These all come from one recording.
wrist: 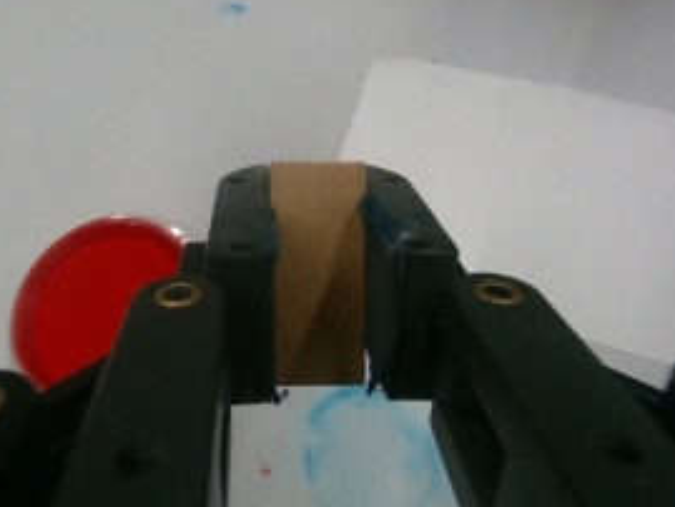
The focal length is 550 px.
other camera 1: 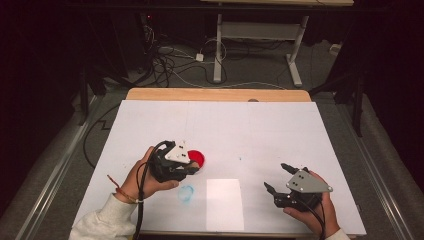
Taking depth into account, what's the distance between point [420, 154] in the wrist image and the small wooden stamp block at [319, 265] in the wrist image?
Around 14.9 centimeters
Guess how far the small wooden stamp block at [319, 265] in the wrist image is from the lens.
Around 9.4 centimeters
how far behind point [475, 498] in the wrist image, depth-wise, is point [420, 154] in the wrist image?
Around 16.1 centimeters
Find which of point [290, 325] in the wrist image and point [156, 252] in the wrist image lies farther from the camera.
Point [156, 252] in the wrist image
